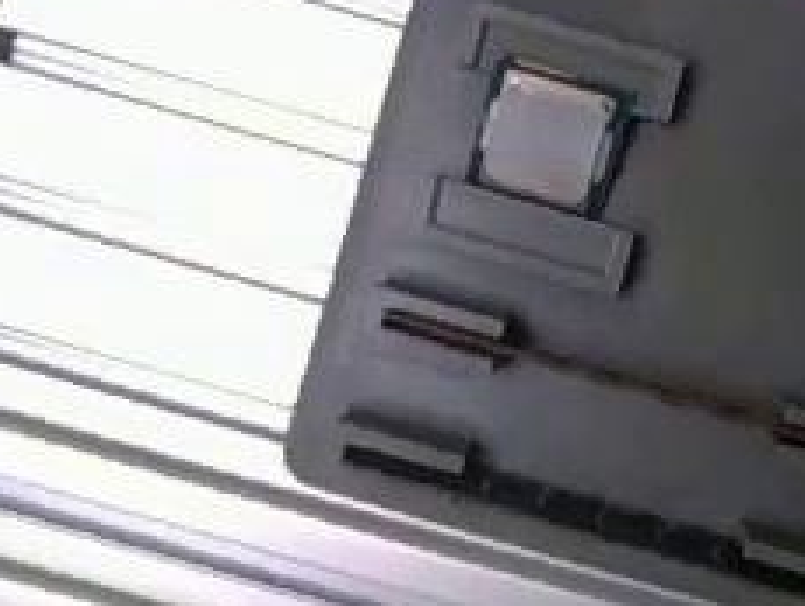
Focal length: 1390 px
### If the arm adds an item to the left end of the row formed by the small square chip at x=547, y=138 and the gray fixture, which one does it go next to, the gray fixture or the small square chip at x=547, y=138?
The small square chip.

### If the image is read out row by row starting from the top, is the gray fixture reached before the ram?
Yes.

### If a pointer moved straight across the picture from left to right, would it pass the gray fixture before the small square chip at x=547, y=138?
No.

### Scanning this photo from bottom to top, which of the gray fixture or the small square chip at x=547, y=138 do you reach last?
The small square chip.

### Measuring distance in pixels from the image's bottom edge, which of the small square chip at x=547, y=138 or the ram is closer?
The ram.

